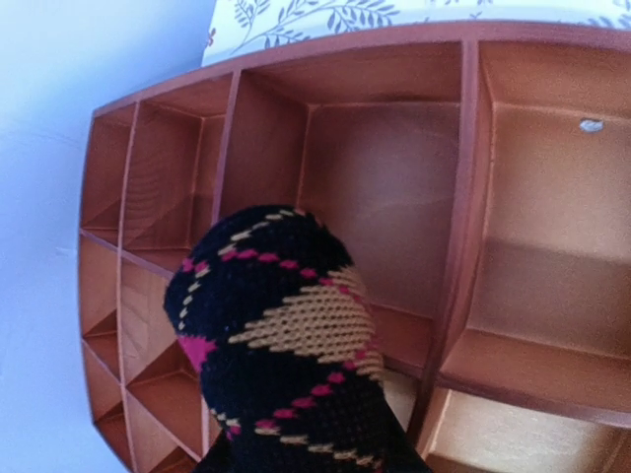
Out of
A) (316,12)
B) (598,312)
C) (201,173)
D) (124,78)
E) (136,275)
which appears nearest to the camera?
(598,312)

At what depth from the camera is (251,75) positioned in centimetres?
11.8

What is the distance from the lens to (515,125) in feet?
0.334

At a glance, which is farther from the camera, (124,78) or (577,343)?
(124,78)

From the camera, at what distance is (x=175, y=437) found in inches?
5.55

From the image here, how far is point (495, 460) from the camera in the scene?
0.331 feet

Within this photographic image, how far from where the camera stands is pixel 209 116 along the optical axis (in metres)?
0.194

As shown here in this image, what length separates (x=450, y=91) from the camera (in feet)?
0.342

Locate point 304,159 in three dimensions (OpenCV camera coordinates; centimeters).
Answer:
(-0.4, -3.4, 15.3)

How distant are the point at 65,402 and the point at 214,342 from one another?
273mm

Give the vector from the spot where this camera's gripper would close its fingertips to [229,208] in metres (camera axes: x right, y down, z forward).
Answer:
(-0.032, -0.061, 0.030)

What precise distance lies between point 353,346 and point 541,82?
9.3 cm

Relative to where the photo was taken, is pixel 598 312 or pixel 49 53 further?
pixel 49 53

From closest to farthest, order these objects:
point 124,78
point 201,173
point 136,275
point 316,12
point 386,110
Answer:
point 386,110, point 316,12, point 136,275, point 201,173, point 124,78

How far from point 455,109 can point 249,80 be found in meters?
0.079

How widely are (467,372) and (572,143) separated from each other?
0.280 ft

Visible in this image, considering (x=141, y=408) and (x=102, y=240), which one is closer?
(x=141, y=408)

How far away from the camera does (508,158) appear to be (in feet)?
0.341

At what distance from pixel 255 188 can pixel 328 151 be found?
1.47 inches

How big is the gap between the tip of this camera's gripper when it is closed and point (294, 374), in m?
0.042

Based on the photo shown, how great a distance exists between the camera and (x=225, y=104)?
16.4cm

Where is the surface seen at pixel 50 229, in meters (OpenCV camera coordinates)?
(-0.195, -0.002, 0.198)

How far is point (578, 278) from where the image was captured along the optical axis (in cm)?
9.0

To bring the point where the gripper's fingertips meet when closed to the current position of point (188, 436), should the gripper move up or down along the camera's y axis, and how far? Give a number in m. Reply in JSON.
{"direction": "down", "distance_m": 0.054}

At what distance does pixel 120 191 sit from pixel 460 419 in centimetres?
26.7

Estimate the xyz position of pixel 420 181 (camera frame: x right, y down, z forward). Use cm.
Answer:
(4.1, -1.9, 12.2)

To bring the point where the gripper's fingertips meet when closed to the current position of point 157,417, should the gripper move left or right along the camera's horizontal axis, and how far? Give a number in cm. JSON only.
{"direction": "left", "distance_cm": 8.6}
